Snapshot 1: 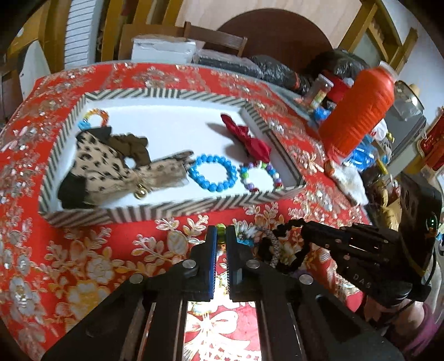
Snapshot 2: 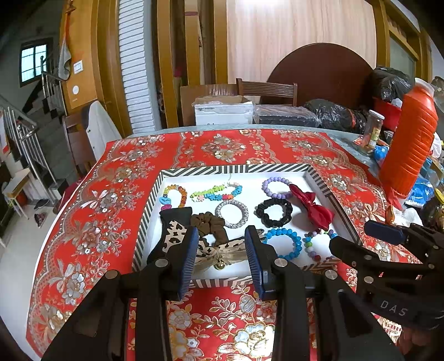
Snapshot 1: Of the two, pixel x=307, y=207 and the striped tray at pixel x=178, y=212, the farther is pixel x=307, y=207.
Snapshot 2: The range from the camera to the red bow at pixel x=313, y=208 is 255 millimeters.
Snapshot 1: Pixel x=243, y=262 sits 78 millimeters from the camera.
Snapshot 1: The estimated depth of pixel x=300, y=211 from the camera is 248 millimeters.
